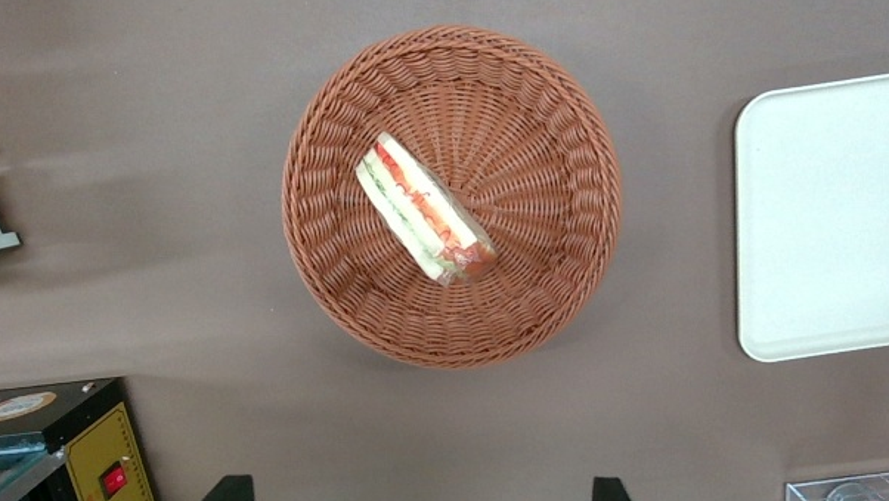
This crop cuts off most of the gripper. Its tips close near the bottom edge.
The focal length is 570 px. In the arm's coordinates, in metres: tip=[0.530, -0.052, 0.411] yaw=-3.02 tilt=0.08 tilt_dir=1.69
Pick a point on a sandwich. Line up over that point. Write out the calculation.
Sandwich: pixel (427, 209)
Going straight down, the gripper lands at: (452, 282)
Offset right in the image: about -0.020 m
Offset up in the image: about 0.052 m
Image right, in the arm's axes = (cos(yaw), sin(yaw)) = (cos(-3.02), sin(-3.02)) = (-0.993, -0.121)
Image up, in the arm's axes = (-sin(yaw), cos(yaw)) = (0.121, -0.993)
Move = offset right * image right + offset up * image up = -0.020 * (-0.993, -0.121) + 0.052 * (0.121, -0.993) = (0.026, -0.049) m
Target = tip + move = (0.530, -0.052) + (0.026, -0.049) = (0.556, -0.101) m
Distance to move = sqrt(0.026^2 + (-0.049)^2) = 0.055 m
Lined up already (within 0.02 m)? 0.055 >= 0.02, so no
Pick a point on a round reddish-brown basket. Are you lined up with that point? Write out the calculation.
Round reddish-brown basket: pixel (557, 263)
Going straight down, the gripper lands at: (452, 282)
Offset right in the image: about 0.096 m
Offset up in the image: about -0.008 m (measured parallel to the ground, though from here the point appears above the landing spot)
Image right, in the arm's axes = (cos(yaw), sin(yaw)) = (cos(-3.02), sin(-3.02)) = (-0.993, -0.121)
Image up, in the arm's axes = (-sin(yaw), cos(yaw)) = (0.121, -0.993)
Move = offset right * image right + offset up * image up = 0.096 * (-0.993, -0.121) + (-0.008) * (0.121, -0.993) = (-0.096, -0.004) m
Target = tip + move = (0.530, -0.052) + (-0.096, -0.004) = (0.434, -0.056) m
Distance to move = sqrt((-0.096)^2 + (-0.004)^2) = 0.096 m
Lined up (within 0.02 m)? 0.096 >= 0.02, so no
